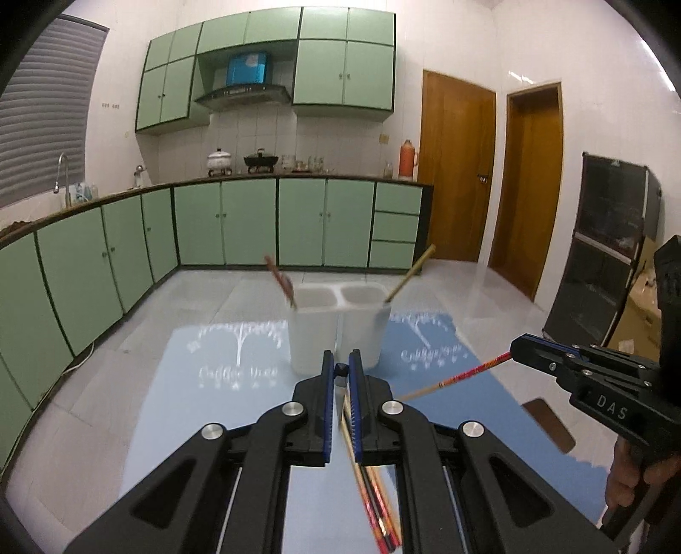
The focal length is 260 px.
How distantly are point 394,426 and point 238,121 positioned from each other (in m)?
2.697

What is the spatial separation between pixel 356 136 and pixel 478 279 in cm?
174.8

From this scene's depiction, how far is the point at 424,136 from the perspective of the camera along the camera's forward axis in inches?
83.47

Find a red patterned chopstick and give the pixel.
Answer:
(461, 376)

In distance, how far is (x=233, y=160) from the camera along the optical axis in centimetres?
213.2

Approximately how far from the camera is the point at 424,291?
6.278 feet

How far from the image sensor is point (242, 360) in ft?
1.325

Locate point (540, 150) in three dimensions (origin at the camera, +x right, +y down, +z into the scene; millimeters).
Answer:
(1914, -1330, 1674)

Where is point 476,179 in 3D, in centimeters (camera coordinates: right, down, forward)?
(144.5, -116.4, 231.3)

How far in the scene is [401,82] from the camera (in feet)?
6.132

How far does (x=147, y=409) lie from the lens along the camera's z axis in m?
0.272

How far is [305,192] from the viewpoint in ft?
6.018

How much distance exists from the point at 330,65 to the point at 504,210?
219.1cm

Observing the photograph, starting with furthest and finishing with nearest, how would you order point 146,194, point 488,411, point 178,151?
1. point 178,151
2. point 146,194
3. point 488,411

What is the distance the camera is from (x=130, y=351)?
1.024m

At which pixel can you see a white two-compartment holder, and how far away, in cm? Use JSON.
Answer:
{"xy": [336, 336], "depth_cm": 37.0}

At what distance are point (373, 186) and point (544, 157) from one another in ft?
5.692

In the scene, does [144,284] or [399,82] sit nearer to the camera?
[144,284]
